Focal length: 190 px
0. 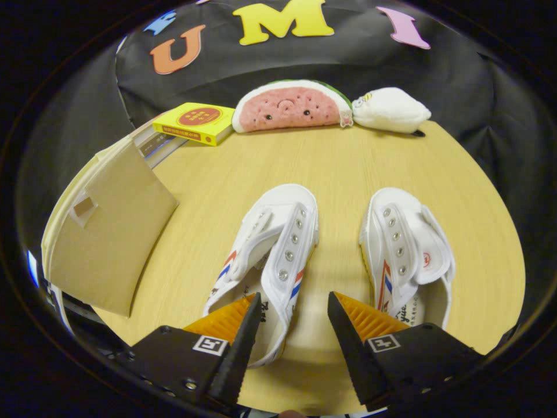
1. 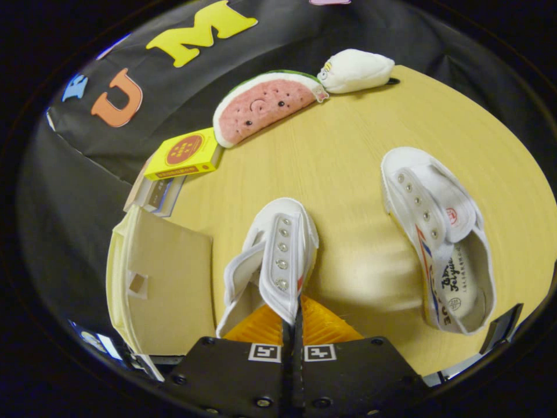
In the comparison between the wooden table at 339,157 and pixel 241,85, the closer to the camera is the wooden table at 339,157.
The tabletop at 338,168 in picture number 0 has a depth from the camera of 0.307 m.
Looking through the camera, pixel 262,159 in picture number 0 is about 0.373 m away.
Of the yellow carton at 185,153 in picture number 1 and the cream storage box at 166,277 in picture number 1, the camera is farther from the yellow carton.
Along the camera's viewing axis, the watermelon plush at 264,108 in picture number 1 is 0.370 m out.
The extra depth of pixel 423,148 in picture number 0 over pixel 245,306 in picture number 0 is 0.202 m.
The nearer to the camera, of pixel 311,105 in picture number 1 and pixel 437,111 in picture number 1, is pixel 437,111 in picture number 1.
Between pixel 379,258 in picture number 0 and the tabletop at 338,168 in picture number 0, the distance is 0.208 m.
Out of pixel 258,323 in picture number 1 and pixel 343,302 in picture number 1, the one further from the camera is pixel 343,302 in picture number 1.
